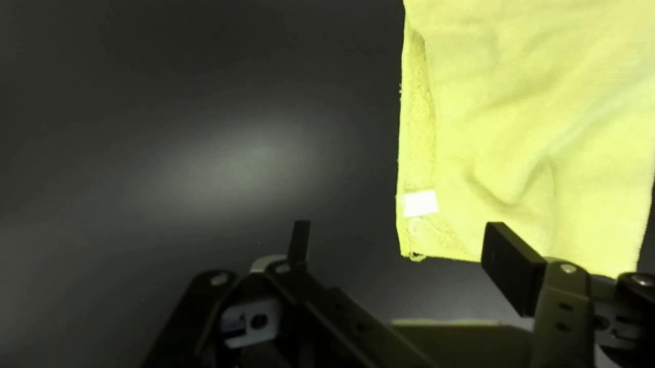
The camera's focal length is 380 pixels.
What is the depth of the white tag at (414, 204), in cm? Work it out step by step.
Actual span ≈ 2.8 cm
Opposite edges: (402, 206), (436, 201)
Span in the image = √((436 − 402)² + (206 − 201)²) = 34 px
Depth = focal length × actual span ÷ span in the image = 380 × 2.8 ÷ 34 = 31.3 cm
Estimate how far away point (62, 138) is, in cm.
37.5
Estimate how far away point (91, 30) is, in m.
0.376
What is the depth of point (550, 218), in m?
0.269
